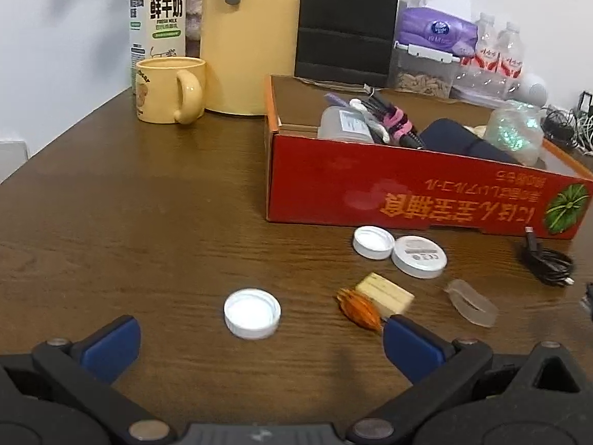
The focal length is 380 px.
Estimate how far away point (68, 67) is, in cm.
72.6
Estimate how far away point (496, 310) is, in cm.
20.8
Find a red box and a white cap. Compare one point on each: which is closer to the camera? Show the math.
Red box: pixel (332, 183), depth ≈ 27.0 cm
White cap: pixel (252, 310), depth ≈ 20.1 cm
Comparison: 20.1 < 27.0
Closer: white cap
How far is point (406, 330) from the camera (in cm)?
11.9
